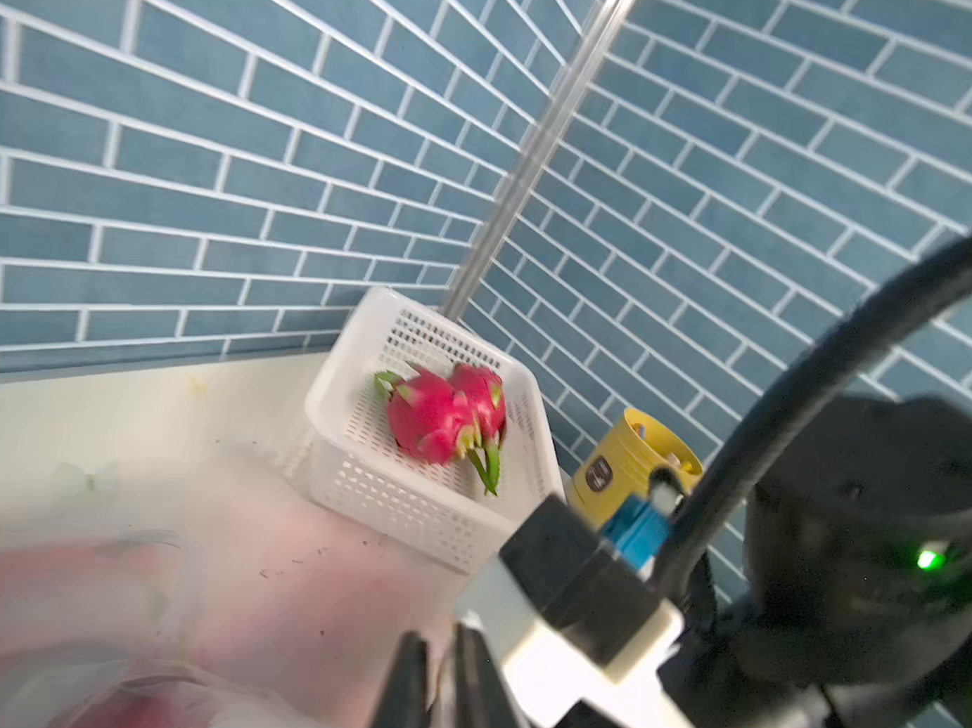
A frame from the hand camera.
Operator: Could you estimate how far the white basket at pixel (424,504) is from the fingertips of the gripper?
[A] 7.3 inches
[B] 12.6 inches
Robot: [B] 12.6 inches
